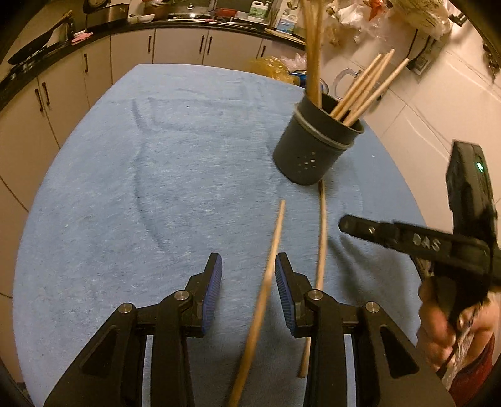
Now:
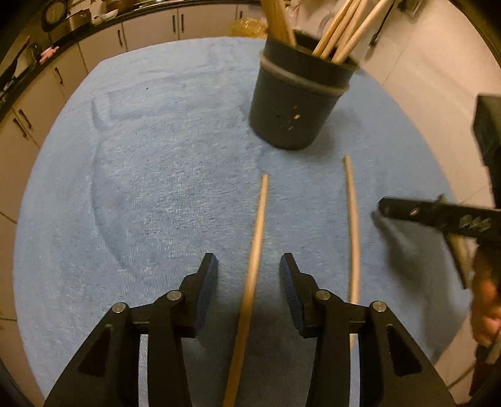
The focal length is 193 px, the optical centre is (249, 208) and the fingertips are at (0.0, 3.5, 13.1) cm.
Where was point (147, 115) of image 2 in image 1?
[189, 130]
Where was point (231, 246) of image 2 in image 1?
[255, 248]
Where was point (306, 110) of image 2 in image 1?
[318, 156]
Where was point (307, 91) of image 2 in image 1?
[322, 143]
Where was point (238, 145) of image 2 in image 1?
[263, 173]
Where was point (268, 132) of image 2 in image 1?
[287, 168]
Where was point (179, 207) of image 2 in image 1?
[217, 211]
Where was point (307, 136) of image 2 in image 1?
[315, 176]
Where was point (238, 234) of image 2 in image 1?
[261, 239]
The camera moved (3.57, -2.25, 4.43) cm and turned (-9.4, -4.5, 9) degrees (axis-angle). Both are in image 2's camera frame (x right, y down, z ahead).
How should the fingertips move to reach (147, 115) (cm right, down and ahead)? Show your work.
Match in image 1: (189, 130)
Lens distortion: too large to triangulate
Estimated depth ≈ 17.8 cm
Right of the camera ≈ -11.6 cm
Down from the camera ≈ -10.6 cm
Offset = (right, down, depth) - fingertips = (-11.6, -10.6, 17.8) - (0.0, 3.5, 13.1) = (-11.6, -14.1, 4.7) cm
Between the fingers? no
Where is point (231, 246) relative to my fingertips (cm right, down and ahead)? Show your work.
Match in image 1: (255, 248)
Lens distortion: small
With the camera's turn undone = (255, 248) rotated by (9.4, 4.5, -9) degrees = (274, 213)
Parallax in x = 274 - 231 = 43 px
Pixels from centre = 274 - 249 = 25 px
Depth = (focal length · move right - pixels from centre · move ahead) / parallax = (193 · 3.57 - 25 · 4.43) / 43 = (689.01 - 110.75) / 43 = 578.26 / 43 = 13.4 cm
Right of the camera = (x - centre x) · depth / focal length = (231 - 249) · 13.4 / 193 = -1.2 cm
Down from the camera = (y - centre y) · depth / focal length = (246 - 208) · 13.4 / 193 = 2.6 cm
Offset = (right, down, depth) - fingertips = (-1.2, 2.6, 13.4) - (0.0, 3.5, 13.1) = (-1.2, -0.9, 0.3) cm
Between the fingers? maybe
